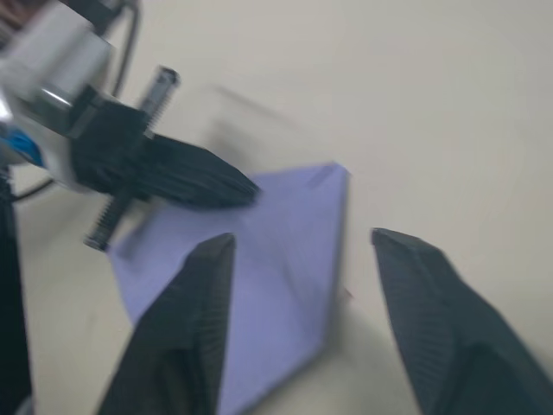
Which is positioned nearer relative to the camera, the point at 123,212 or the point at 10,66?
the point at 10,66

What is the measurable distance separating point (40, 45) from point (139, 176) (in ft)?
0.25

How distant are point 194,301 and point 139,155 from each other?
0.474 ft

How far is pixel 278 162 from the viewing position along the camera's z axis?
201 mm

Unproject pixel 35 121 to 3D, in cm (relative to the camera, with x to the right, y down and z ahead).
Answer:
(-10.6, -3.7, 14.7)

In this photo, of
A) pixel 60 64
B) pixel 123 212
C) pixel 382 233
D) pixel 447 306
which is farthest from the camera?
pixel 123 212

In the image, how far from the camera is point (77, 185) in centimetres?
19.2

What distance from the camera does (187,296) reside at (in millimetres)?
65

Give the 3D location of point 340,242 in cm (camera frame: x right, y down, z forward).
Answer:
(2.8, 1.7, 15.2)

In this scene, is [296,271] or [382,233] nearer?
[382,233]

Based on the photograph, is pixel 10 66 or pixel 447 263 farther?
pixel 10 66

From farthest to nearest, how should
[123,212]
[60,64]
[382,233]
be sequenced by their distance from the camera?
[123,212] > [60,64] > [382,233]

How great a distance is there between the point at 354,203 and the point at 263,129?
3.63 inches

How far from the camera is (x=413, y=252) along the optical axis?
0.07 meters

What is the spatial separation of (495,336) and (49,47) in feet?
0.56

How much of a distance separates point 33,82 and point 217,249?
4.31 inches

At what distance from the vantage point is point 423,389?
7.0 cm

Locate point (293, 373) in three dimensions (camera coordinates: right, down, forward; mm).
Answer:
(6, 63, 126)

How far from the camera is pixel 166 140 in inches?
7.72

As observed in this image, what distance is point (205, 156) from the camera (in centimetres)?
18.9

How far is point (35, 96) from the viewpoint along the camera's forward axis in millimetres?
131

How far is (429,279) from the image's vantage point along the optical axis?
67mm
